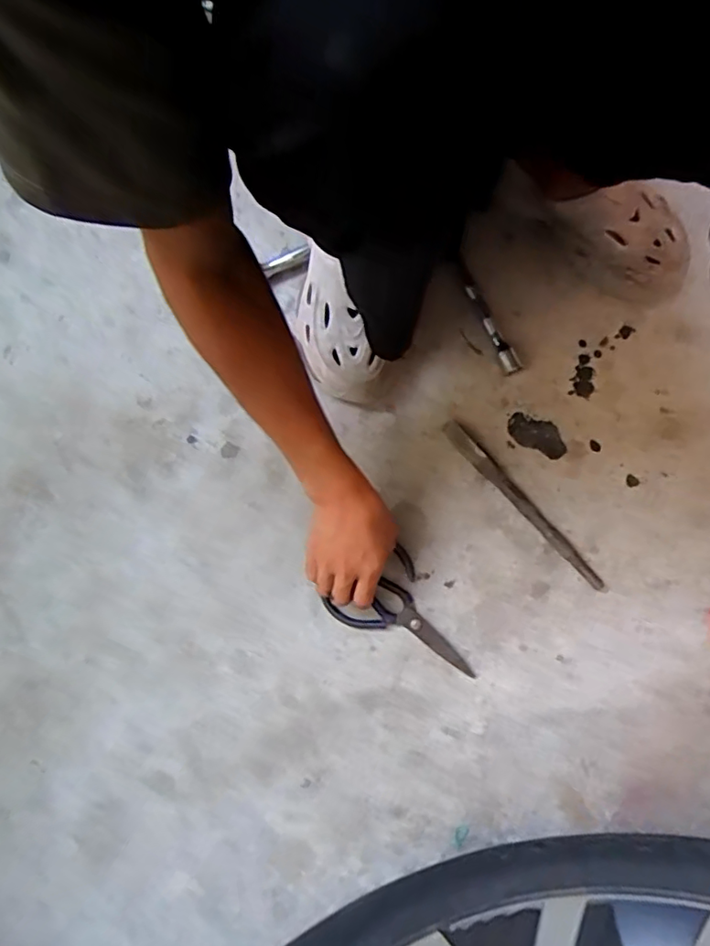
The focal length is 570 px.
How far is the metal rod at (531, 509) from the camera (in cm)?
64.6
